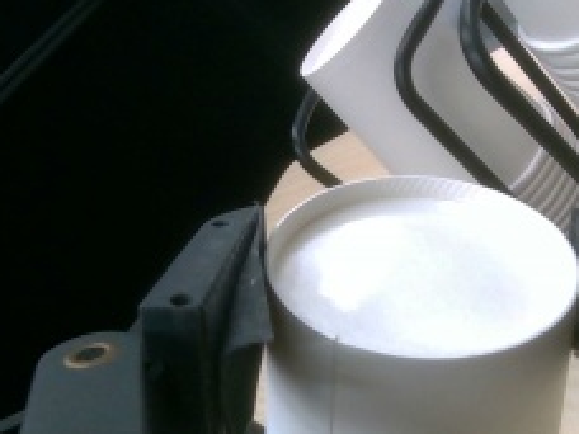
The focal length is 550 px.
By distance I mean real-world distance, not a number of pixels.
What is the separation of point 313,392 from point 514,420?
2.9cm

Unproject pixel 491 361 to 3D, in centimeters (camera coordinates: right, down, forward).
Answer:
(2.7, 1.9, 7.0)

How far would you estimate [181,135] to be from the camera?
4.725ft

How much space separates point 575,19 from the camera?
0.14 m

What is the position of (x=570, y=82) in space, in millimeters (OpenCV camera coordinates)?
(84, -41, 156)

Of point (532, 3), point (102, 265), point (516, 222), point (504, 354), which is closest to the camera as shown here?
point (504, 354)

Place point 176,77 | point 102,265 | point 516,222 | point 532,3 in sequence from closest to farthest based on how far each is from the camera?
1. point 516,222
2. point 532,3
3. point 102,265
4. point 176,77

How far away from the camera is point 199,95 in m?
1.48

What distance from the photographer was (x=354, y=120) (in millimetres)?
221

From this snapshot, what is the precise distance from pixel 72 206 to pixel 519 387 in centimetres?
131.7

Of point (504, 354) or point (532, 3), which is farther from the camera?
point (532, 3)

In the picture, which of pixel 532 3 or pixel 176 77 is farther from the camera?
pixel 176 77

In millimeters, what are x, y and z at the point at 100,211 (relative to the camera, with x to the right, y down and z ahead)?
(-421, -12, 1319)

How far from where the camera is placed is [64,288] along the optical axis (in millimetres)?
1261

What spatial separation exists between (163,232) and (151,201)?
0.08 metres

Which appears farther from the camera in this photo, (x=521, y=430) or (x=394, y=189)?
(x=394, y=189)

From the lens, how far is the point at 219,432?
0.246 ft

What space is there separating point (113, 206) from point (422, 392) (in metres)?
1.33

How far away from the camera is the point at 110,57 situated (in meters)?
1.39

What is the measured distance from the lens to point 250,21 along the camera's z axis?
1.43 metres

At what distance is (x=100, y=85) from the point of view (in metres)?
1.37
